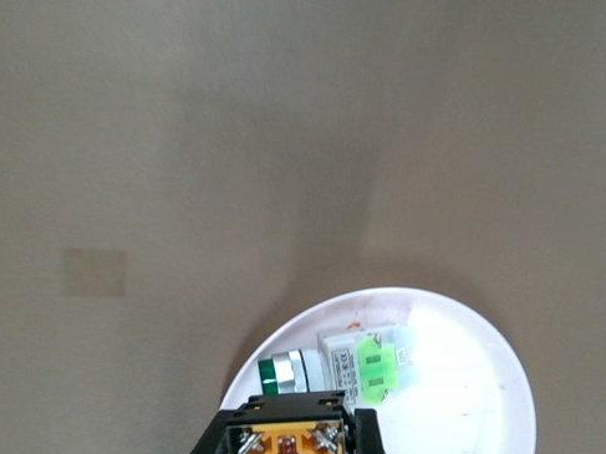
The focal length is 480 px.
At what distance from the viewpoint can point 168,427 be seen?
25.1cm

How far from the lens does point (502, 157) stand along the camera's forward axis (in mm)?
278

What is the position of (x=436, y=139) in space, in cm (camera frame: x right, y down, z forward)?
(7.5, -4.9, 27.1)

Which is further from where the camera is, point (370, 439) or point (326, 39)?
point (326, 39)

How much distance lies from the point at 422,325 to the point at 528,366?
0.257ft

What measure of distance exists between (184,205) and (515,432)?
23.1 centimetres

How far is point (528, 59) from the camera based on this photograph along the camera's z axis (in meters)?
0.28

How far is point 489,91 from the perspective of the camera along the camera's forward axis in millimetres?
275

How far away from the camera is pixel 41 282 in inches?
9.42

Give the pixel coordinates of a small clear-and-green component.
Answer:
(366, 366)

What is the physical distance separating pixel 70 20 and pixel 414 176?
0.19m

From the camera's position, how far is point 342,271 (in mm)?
264

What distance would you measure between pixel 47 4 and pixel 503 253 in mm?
270

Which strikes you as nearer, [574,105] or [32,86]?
[32,86]

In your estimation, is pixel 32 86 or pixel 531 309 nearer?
pixel 32 86

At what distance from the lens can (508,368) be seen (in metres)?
0.27

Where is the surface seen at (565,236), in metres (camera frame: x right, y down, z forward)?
(0.161, 0.006, 0.286)

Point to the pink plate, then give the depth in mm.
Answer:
[472,387], 277 mm

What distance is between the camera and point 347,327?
0.26 meters
